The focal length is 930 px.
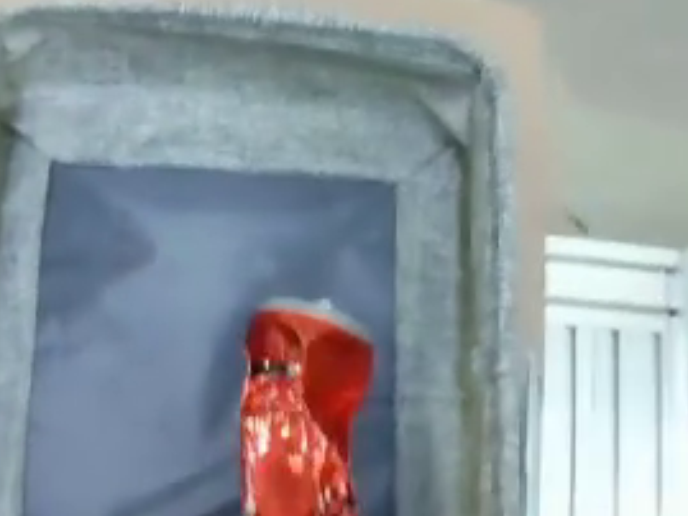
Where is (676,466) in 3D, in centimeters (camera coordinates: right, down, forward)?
(21.2, 13.0, 55.4)

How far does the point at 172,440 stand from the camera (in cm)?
38.8

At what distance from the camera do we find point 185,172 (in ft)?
1.377

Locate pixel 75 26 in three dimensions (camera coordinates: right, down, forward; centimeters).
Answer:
(-11.1, -9.8, 36.8)

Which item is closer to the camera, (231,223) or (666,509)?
(231,223)

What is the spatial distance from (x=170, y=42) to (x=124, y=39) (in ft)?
0.065

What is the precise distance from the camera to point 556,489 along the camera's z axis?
54.3cm

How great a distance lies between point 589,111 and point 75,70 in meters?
1.186

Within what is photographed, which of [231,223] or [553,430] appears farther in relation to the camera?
[553,430]

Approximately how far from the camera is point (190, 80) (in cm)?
40.4

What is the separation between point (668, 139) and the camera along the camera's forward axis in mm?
1454

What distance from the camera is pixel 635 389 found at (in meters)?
0.567

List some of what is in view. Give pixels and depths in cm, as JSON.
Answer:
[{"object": "crushed red can", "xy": [305, 491], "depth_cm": 34.8}]

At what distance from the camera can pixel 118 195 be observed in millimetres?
414

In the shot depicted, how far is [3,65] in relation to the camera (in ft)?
1.218

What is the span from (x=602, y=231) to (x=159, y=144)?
3.555 ft
